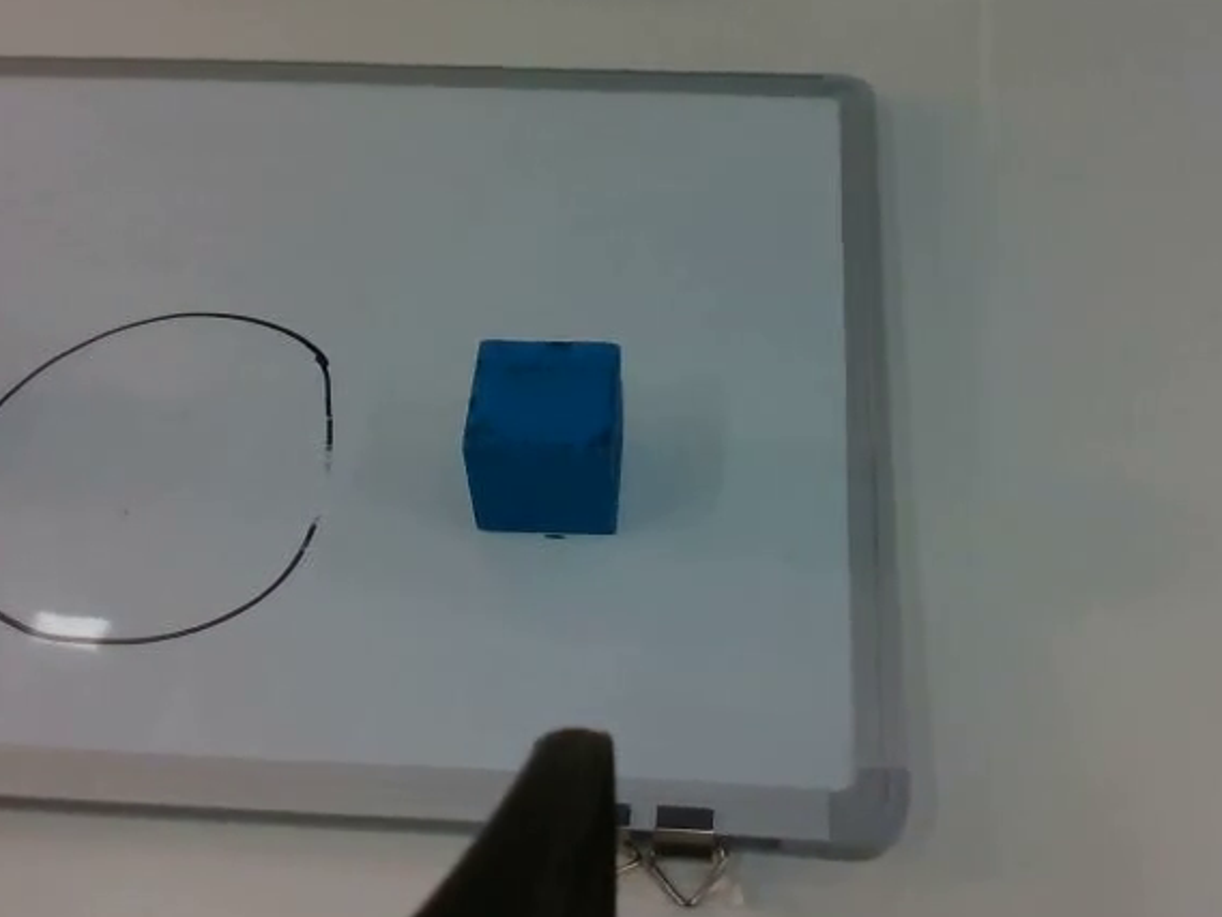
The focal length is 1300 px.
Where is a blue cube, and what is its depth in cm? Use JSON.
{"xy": [548, 439], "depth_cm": 42.6}
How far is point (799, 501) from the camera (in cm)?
47.4
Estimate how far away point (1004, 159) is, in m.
0.603
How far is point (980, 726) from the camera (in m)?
0.420
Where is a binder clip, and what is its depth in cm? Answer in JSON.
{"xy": [686, 847], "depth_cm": 39.8}
